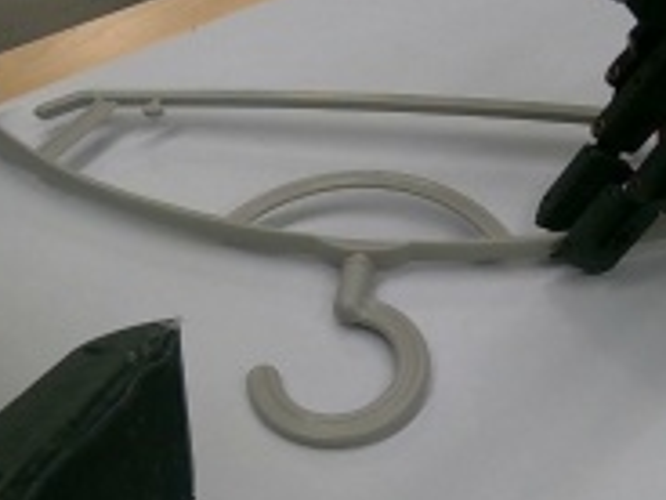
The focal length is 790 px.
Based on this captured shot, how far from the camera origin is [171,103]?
1.395 feet

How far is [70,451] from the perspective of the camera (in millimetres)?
73

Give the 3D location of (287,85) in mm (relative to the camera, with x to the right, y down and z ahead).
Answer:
(-23, -87, 436)

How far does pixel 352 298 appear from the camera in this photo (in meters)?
0.307

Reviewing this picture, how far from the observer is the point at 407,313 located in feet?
0.998

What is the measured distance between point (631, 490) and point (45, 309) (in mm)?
228

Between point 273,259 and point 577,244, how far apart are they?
4.89 inches

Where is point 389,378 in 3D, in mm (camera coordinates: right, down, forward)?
(21, 46, 280)

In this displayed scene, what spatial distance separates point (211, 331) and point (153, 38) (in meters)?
0.271

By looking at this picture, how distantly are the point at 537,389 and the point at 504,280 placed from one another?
0.056 metres

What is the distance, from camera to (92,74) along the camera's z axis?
45.3 centimetres

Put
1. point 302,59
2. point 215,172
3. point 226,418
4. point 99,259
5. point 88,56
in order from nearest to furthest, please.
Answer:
point 226,418 < point 99,259 < point 215,172 < point 302,59 < point 88,56

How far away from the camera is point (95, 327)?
311 mm

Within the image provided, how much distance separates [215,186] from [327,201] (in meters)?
0.053

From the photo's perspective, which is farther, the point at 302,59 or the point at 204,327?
the point at 302,59

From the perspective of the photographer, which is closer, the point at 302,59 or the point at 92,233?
the point at 92,233

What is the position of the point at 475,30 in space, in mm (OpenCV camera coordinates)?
(86, -130, 472)

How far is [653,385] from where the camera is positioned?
268 millimetres

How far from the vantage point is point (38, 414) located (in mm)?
78

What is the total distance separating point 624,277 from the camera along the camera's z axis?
1.015 ft

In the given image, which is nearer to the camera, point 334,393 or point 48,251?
point 334,393

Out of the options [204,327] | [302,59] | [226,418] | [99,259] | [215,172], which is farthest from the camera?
[302,59]

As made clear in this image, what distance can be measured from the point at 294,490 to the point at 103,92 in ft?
0.855
